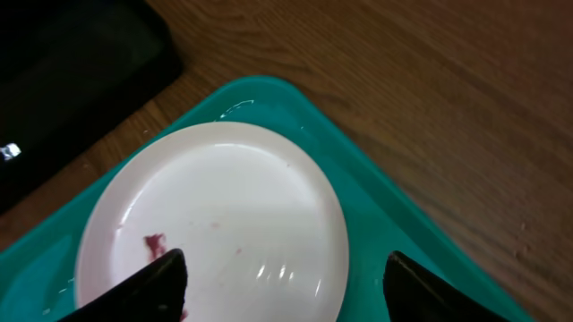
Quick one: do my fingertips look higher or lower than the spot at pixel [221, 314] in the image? In the image, the fingertips appear higher than the spot at pixel [221, 314].
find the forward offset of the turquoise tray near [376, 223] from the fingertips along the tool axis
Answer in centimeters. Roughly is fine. About 10 centimeters along the axis.
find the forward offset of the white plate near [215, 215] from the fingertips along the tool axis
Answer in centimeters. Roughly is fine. About 11 centimeters along the axis.
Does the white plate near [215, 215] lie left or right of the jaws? Left, I think.
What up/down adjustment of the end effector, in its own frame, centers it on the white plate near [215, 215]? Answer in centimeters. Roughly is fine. For the arm to point straight at the white plate near [215, 215], its up/down shift in gripper coordinates is 6 centimeters down.
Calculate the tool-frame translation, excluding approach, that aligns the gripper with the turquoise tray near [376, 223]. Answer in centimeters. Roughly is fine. It's 7 centimeters right and 6 centimeters down in the gripper's frame.
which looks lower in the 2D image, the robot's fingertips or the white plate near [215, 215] In the 2D image, the robot's fingertips appear lower than the white plate near [215, 215].
